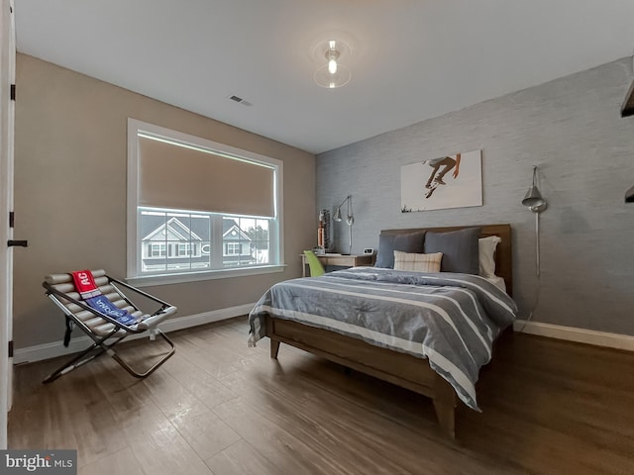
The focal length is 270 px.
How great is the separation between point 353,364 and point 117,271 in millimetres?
2473

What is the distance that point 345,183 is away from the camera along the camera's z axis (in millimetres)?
4336

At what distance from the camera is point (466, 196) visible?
10.4ft

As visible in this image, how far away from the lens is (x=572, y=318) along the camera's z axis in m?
2.55

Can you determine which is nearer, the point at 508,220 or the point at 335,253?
the point at 508,220

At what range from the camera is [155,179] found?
115 inches

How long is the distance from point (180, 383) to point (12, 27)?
246 centimetres

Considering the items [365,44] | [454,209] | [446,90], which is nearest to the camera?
[365,44]

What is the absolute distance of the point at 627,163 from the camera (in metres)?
2.31

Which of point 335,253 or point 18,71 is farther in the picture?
point 335,253

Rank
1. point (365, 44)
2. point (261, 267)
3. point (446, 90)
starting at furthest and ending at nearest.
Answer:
point (261, 267), point (446, 90), point (365, 44)

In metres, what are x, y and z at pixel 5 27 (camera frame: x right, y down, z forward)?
(-1.33, -0.90, 1.13)

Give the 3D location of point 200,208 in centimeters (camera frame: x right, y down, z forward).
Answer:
(-143, -36, 326)

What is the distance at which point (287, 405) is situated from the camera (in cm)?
161

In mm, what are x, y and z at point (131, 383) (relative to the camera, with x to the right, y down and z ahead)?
(-1312, 1032, 1879)

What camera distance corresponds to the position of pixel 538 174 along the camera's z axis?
273 cm

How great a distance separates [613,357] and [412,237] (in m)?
1.90

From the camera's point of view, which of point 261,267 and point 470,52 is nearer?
point 470,52

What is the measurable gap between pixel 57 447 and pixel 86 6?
2625mm

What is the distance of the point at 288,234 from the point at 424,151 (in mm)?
2302

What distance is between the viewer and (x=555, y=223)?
264 centimetres

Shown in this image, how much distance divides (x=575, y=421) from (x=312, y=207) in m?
3.90

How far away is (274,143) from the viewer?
4.12m
